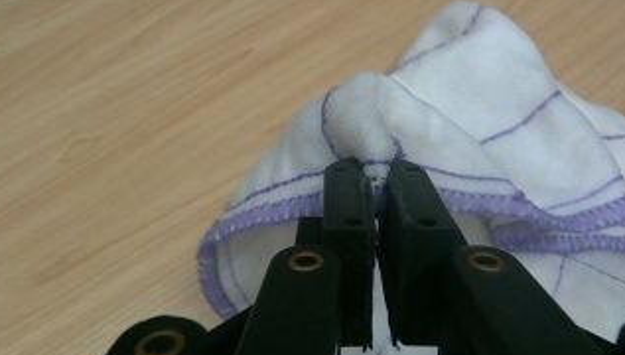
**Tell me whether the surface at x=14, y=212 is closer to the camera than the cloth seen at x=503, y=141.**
No.

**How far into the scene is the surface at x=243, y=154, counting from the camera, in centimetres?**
20.2 cm.

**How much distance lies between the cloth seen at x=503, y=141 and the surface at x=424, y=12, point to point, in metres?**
0.144 m.

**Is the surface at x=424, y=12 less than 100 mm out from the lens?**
No.

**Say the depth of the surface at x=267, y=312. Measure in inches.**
2.4 in.

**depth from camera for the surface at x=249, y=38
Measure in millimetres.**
250 mm.

